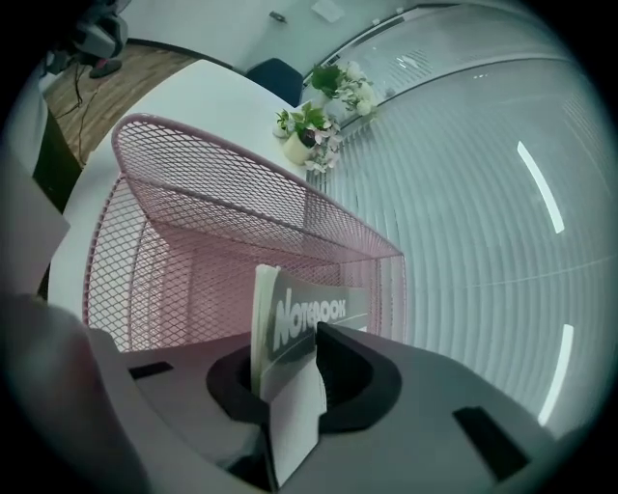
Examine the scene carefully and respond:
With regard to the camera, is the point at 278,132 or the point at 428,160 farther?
the point at 278,132

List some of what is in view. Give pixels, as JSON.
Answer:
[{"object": "notebook", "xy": [307, 318]}, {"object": "pink mesh desk organizer", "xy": [211, 240]}]

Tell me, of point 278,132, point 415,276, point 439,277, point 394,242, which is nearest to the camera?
point 439,277

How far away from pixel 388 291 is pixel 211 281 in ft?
1.029

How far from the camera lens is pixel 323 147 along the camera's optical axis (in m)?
0.411

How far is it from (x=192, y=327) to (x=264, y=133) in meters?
0.569

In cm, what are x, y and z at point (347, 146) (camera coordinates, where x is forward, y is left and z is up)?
(43.5, -12.9, 33.9)

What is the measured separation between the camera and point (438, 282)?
0.196 metres

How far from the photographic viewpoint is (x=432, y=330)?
7.16 inches

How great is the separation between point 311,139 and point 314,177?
13.6 cm

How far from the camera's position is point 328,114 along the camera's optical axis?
38.2 centimetres

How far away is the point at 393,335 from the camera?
224 millimetres

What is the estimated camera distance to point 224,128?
32.6 centimetres

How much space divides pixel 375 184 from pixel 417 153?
5.04 inches

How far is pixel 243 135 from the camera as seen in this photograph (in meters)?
0.367

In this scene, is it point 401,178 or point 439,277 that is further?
point 401,178

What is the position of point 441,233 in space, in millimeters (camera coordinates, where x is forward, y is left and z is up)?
(208, -237, 22)

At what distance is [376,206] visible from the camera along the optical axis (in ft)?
1.044
